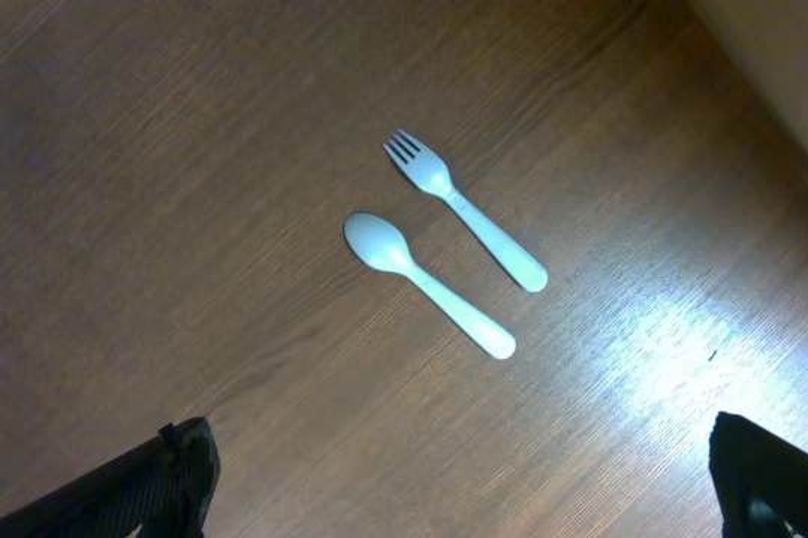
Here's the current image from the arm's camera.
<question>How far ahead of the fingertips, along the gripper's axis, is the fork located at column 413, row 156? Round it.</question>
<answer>Around 28 centimetres forward.</answer>
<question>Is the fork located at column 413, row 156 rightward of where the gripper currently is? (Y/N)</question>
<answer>N</answer>
